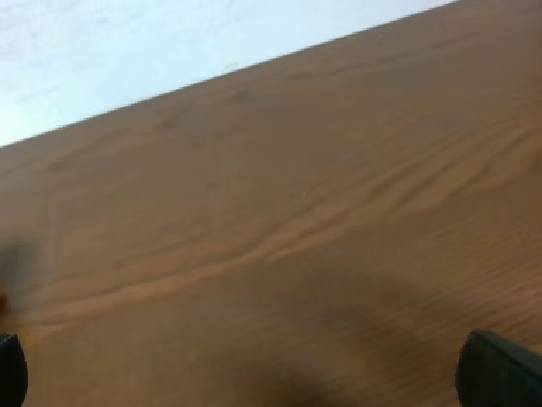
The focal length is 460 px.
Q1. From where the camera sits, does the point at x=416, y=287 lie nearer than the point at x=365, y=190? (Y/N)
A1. Y

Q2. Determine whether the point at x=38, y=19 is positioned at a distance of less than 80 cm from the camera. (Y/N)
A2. Y

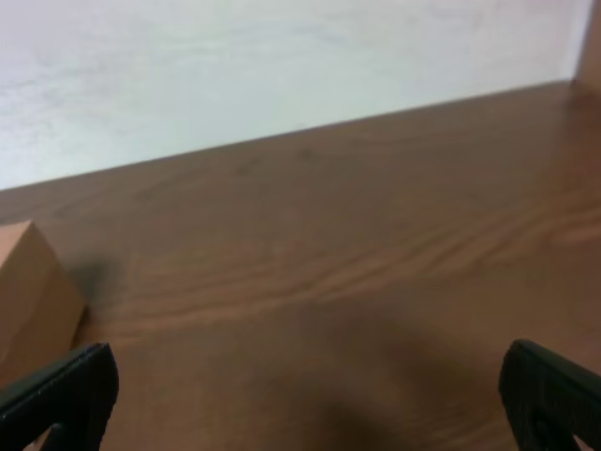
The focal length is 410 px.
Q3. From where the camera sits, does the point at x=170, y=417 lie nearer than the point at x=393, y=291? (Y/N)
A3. Y

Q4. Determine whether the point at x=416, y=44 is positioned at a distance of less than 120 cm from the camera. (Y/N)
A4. Y

